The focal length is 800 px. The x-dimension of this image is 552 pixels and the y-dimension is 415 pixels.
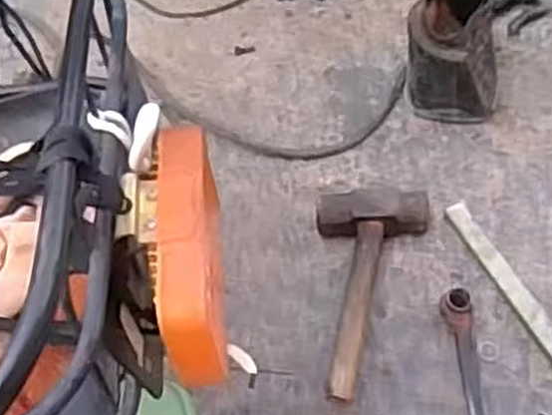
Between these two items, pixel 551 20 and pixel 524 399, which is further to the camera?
pixel 551 20

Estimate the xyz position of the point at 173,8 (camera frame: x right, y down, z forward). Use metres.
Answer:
(-0.179, -0.348, 1.388)

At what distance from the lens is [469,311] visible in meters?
0.929

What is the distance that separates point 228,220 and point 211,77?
298mm

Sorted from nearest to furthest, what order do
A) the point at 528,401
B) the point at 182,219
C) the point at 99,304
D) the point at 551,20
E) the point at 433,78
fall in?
the point at 99,304 < the point at 182,219 < the point at 528,401 < the point at 433,78 < the point at 551,20

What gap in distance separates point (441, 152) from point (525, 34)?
26.9 centimetres

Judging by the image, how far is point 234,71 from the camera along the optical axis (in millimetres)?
1264

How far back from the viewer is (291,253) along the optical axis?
3.436 feet

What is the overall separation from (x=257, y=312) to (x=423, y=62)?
0.389m

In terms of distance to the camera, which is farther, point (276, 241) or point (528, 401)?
point (276, 241)

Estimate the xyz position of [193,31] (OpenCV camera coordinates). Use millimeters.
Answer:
(-138, -296, 1339)

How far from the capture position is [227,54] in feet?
4.227

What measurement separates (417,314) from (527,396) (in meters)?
0.155

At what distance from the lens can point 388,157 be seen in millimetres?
1123

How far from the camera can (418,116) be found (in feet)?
3.800

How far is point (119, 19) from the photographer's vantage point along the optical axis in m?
0.399

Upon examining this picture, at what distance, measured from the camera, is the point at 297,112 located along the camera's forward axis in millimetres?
1196

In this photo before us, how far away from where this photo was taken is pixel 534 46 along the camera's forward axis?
121.4cm

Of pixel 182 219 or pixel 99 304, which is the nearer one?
pixel 99 304

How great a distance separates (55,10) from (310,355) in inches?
32.05

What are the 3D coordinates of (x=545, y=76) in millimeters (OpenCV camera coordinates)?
(397, -193, 1178)

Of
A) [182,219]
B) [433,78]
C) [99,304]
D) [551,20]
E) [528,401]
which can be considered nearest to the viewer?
[99,304]

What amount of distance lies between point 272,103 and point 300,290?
13.19 inches
